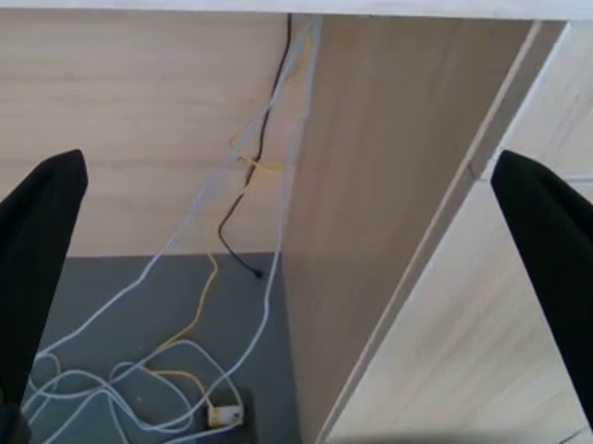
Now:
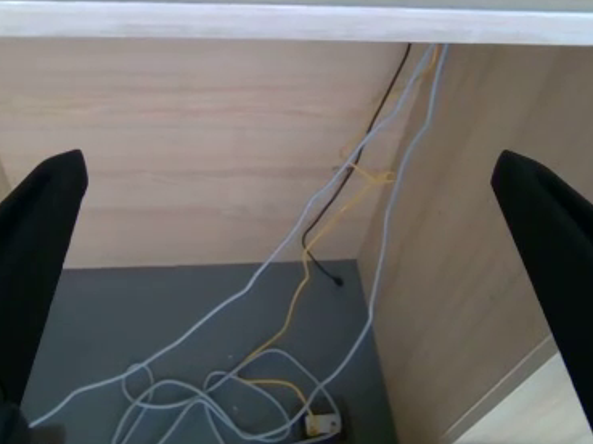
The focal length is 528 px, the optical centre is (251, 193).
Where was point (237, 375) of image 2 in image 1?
[144, 366]
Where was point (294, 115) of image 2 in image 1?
[187, 103]
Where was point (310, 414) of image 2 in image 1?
[211, 405]
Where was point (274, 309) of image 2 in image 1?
[189, 300]
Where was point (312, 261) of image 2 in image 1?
[229, 253]
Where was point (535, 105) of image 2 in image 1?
[368, 89]
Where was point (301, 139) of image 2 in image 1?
[199, 128]
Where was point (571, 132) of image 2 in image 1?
[387, 116]
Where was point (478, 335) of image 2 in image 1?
[340, 326]
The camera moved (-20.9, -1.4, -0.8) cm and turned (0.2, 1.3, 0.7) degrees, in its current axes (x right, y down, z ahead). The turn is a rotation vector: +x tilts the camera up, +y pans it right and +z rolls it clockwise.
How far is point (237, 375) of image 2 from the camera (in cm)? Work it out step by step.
Same point in image 1: (144, 366)
Lens distortion: small
Without the rotation = (144, 366) rotated by (-0.2, -1.3, -0.7) degrees = (133, 370)
Disparity in x = 133 − 237 = -104 px
Pixels from centre = 133 − 251 = -118 px
Depth = (focal length × move right − pixels from centre × move ahead) ÷ disparity = (528 × (-20.9) − (-118) × (-0.8)) ÷ (-104) = (-11035.2 − 94.4) ÷ (-104) = -11129.6 ÷ (-104) = 107.0 cm
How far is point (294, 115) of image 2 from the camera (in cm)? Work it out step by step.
Same point in image 1: (187, 103)
Lens distortion: small
Without the rotation = (187, 103) rotated by (-0.2, -1.3, -0.7) degrees = (174, 105)
Disparity in x = 174 − 294 = -120 px
Pixels from centre = 174 − 251 = -77 px
Depth = (focal length × move right − pixels from centre × move ahead) ÷ disparity = (528 × (-20.9) − (-77) × (-0.8)) ÷ (-120) = (-11035.2 − 61.6) ÷ (-120) = -11096.8 ÷ (-120) = 92.5 cm
